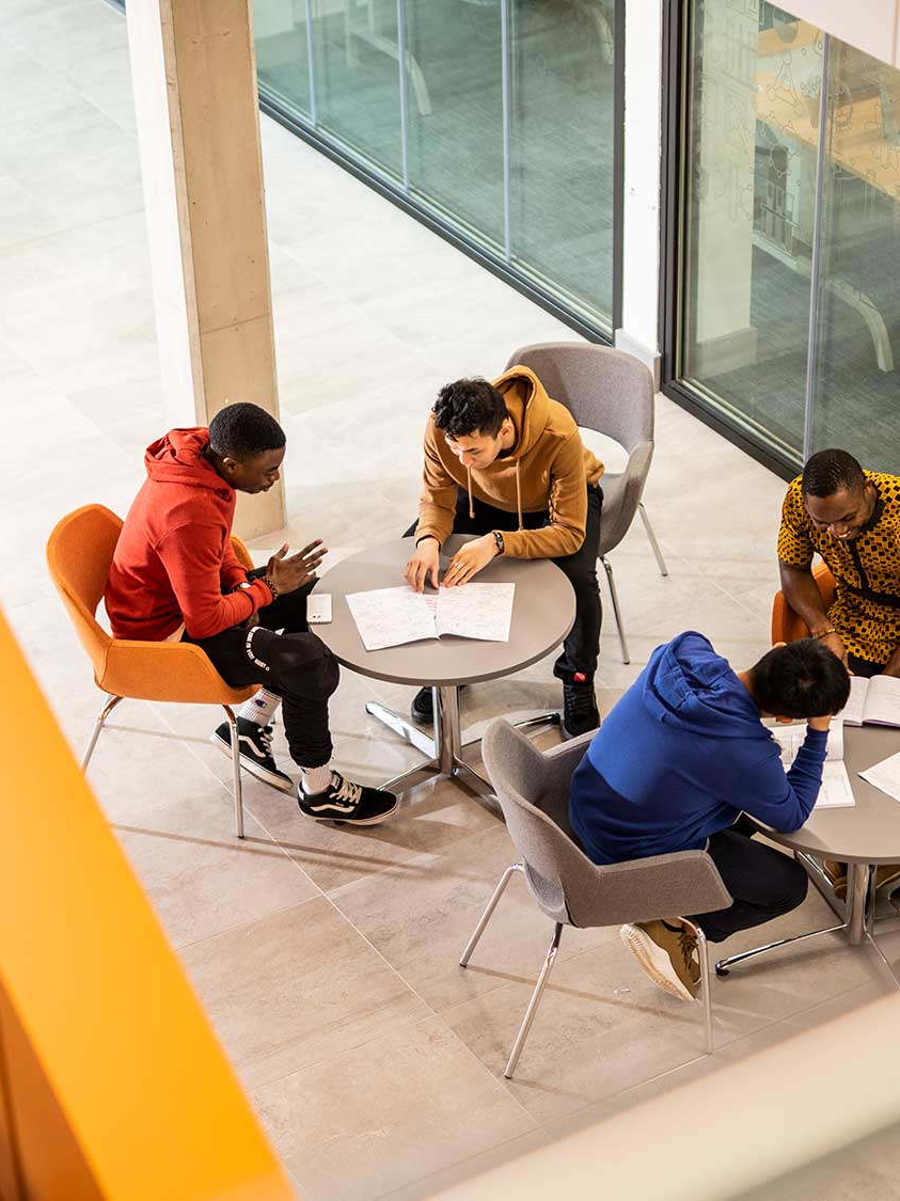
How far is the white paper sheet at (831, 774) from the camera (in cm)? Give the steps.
Opposite edges: (830, 725), (830, 809)
True span ≈ 22.8 cm
Span in pixels = 809 − 725 = 84 px
Focal length ≈ 1870 px
Depth = focal length × true span ÷ span in pixels = 1870 × 22.8 ÷ 84 = 507.6 cm
